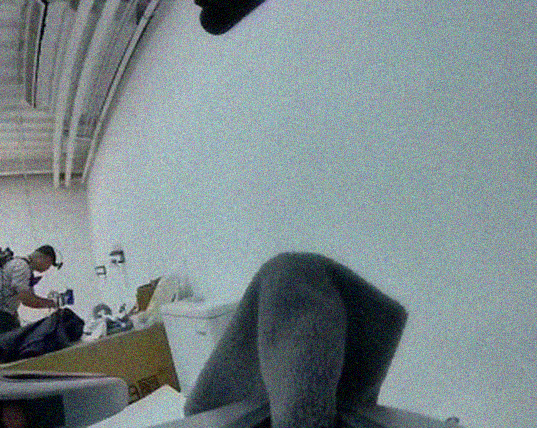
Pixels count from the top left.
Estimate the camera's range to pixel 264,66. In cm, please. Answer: 71.3 cm.
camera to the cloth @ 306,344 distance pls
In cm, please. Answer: 8.4 cm.
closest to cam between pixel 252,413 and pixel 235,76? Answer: Pixel 252,413.
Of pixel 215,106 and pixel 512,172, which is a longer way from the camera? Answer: Pixel 215,106.
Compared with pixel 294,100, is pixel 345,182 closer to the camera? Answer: Yes.
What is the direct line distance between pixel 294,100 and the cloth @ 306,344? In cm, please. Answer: 63.9 cm.
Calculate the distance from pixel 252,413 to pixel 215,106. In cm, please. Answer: 95.0 cm.
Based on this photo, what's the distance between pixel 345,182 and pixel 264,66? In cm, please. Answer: 43.6 cm.
